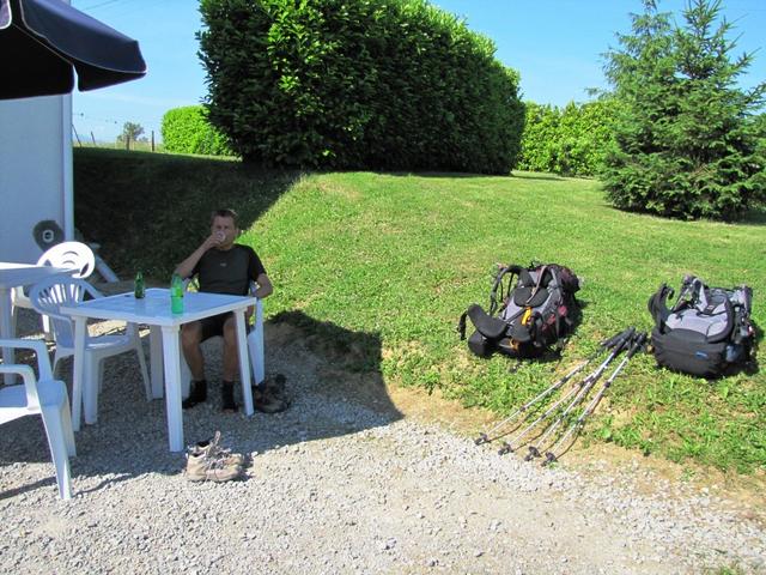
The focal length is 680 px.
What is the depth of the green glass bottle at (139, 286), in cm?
432.0
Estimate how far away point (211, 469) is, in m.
3.633
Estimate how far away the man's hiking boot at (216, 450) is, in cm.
374.8
